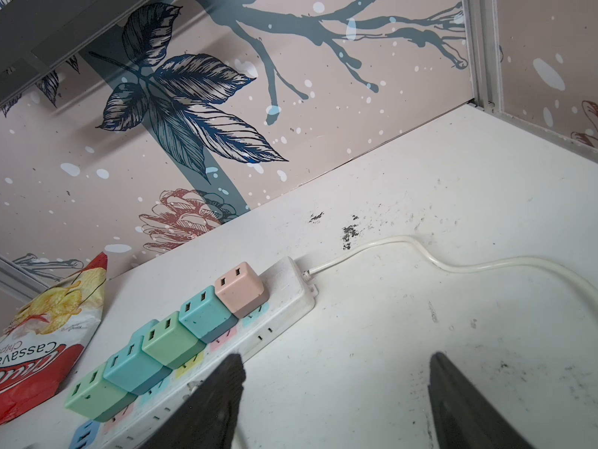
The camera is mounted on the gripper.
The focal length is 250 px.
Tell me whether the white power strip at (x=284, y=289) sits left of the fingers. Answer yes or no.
yes
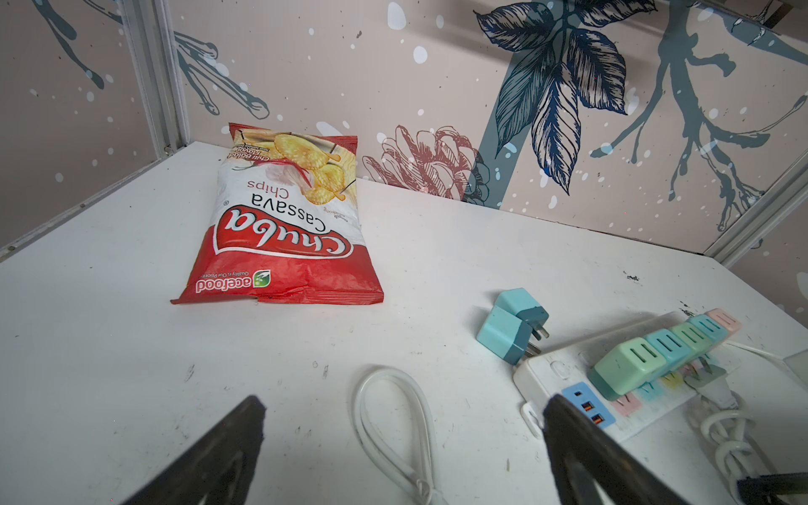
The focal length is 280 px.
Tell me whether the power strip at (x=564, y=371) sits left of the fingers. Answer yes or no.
no
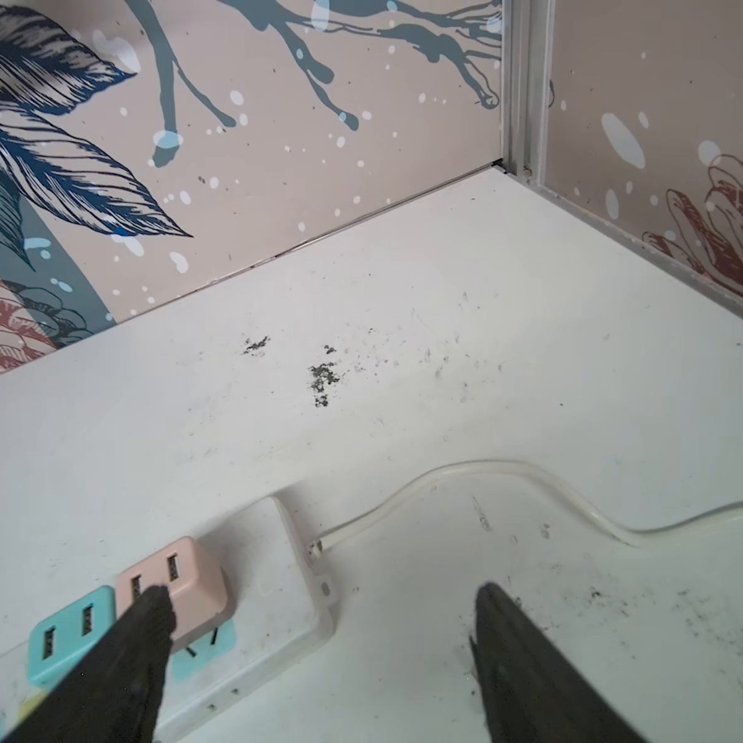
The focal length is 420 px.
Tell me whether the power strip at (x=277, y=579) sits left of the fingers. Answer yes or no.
yes
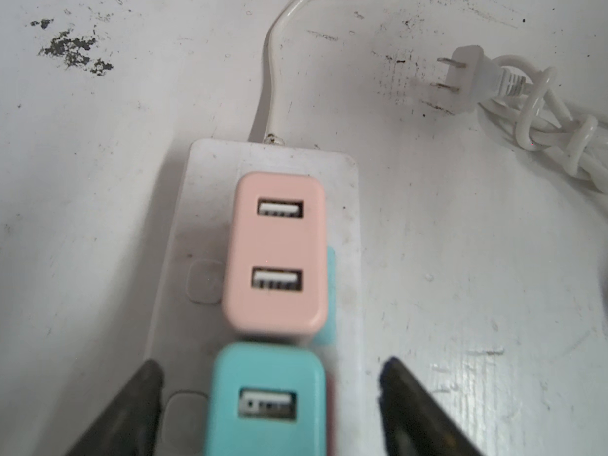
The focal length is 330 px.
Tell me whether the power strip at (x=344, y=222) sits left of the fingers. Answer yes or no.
no
